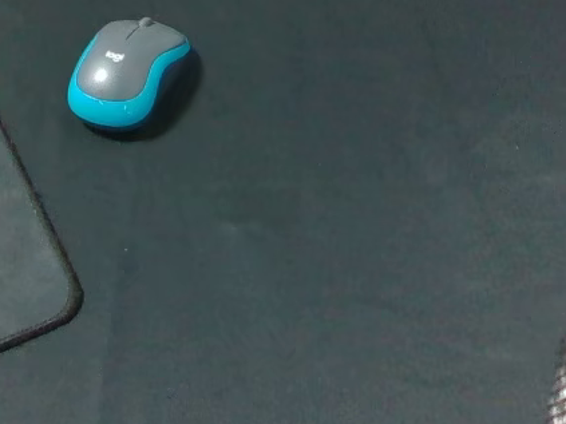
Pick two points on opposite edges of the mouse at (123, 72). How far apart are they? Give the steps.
True size ≈ 5.7 cm
Edges: (84, 50), (162, 94)
Apparent size = sqrt((162 - 84)^2 + (94 - 50)^2) = 90 px
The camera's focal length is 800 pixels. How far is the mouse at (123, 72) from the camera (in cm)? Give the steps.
Depth = focal length * true size / apparent size = 800 * 5.7 / 90 = 50.7 cm
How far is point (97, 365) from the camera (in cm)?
40.3
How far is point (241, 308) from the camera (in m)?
0.42
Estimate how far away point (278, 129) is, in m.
0.51
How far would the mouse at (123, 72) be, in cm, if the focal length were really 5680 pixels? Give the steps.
Depth = focal length * true size / apparent size = 5680 * 5.7 / 90 = 359.7 cm
